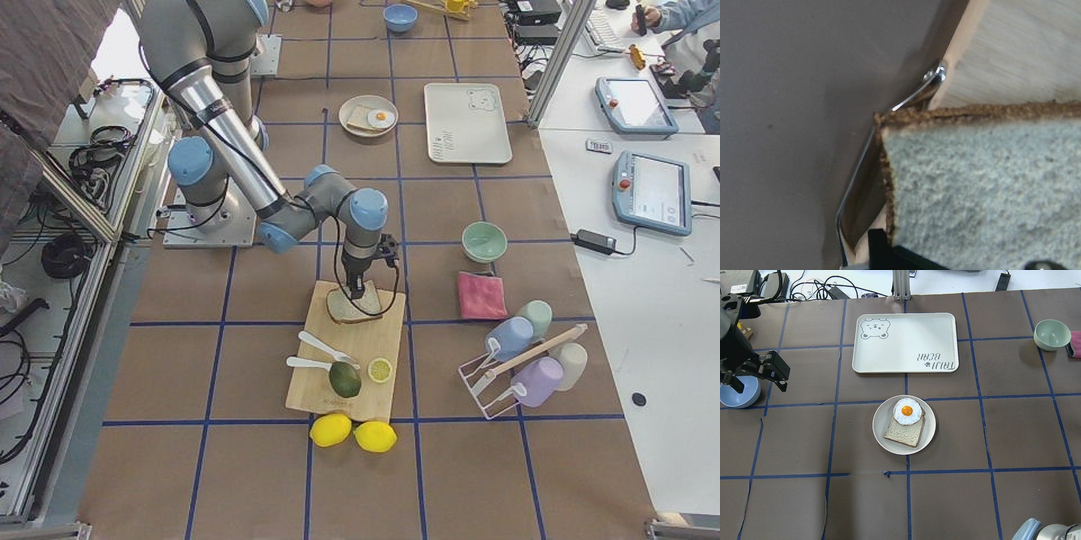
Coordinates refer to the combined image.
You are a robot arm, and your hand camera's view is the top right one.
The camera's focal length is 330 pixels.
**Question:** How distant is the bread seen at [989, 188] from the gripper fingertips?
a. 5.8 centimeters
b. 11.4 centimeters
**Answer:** a. 5.8 centimeters

